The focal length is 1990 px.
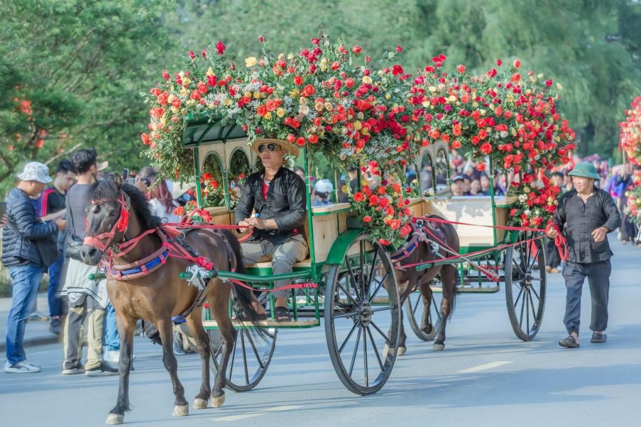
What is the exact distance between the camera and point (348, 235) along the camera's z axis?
17.8 m

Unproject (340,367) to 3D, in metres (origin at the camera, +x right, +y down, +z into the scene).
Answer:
(0.17, 1.27, 16.34)

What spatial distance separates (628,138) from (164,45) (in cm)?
1680

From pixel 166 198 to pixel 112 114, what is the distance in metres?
15.6

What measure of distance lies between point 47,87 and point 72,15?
2113 mm

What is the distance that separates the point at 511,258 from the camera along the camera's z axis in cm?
2305

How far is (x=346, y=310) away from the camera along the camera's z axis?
1789cm

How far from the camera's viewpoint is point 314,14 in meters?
62.7

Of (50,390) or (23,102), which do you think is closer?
(50,390)

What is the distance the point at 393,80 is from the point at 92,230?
14.0 feet

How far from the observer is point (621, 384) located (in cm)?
1762

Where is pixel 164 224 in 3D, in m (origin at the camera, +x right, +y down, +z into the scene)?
(-1.26, 0.09, 16.05)

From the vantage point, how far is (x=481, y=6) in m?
68.4

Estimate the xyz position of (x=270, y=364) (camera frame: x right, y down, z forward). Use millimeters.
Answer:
(-538, 1614, 21219)

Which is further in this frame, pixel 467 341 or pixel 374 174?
pixel 467 341

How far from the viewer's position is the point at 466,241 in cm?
2452

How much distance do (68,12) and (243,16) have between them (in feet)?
85.8

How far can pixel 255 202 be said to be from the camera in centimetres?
1795

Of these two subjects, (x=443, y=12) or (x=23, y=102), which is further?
(x=443, y=12)

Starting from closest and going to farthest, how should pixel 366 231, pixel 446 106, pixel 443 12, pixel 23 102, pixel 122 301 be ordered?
pixel 122 301, pixel 366 231, pixel 446 106, pixel 23 102, pixel 443 12

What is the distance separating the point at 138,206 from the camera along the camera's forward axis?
607 inches

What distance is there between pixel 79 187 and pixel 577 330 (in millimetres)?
6098

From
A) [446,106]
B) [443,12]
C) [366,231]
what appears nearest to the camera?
[366,231]
